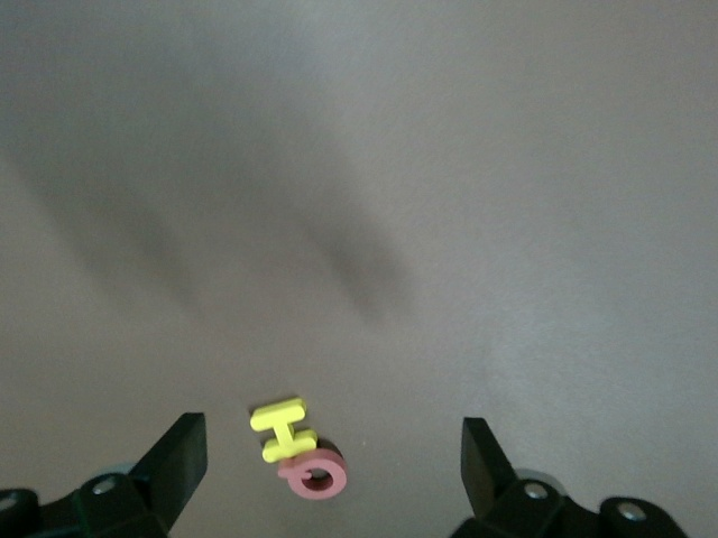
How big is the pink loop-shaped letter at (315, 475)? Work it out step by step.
Real size ≈ 3.3 cm
Edges: (289, 484), (345, 465)
Size in the image = √((345 - 289)² + (484 - 465)²) = 59 px
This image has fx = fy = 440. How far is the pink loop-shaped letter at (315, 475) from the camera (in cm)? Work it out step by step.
Distance from the camera = focal length × real size / size in the image = 440 × 3.3 / 59 = 24.6 cm
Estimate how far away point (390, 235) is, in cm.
23.0
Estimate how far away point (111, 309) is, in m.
0.240
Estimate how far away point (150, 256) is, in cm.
23.4
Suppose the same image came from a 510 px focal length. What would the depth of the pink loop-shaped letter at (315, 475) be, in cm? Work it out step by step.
Distance from the camera = focal length × real size / size in the image = 510 × 3.3 / 59 = 28.5 cm
